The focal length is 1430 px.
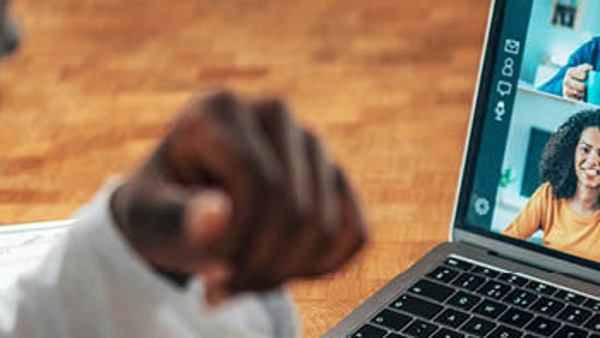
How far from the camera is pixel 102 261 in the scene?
833 millimetres

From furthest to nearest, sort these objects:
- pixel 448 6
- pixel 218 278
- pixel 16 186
pixel 448 6, pixel 16 186, pixel 218 278

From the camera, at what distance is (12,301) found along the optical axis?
0.89 metres

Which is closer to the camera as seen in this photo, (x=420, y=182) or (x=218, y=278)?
(x=218, y=278)

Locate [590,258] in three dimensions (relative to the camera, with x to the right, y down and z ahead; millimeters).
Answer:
(205, 63, 1007)

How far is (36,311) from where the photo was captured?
87 centimetres

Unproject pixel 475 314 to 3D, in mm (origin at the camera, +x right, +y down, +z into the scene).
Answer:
(121, 100, 986)

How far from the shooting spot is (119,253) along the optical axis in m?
0.82

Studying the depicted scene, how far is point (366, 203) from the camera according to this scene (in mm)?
1201

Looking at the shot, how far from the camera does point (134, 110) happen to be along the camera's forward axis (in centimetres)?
140

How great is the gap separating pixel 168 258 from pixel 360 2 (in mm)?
891

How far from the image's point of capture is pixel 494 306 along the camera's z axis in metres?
0.99

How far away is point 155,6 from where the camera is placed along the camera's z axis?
1.62 meters

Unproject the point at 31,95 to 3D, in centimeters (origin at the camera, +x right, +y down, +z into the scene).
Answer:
(-27, -7, 146)

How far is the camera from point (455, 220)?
1074 millimetres

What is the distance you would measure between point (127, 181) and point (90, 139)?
1.83ft

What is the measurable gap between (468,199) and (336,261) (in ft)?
1.22

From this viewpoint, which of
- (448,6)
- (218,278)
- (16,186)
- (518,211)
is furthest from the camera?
(448,6)

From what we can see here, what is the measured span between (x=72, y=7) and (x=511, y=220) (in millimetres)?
758

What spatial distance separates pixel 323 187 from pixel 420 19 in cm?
86

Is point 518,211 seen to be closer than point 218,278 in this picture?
No

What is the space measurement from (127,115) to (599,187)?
546 mm
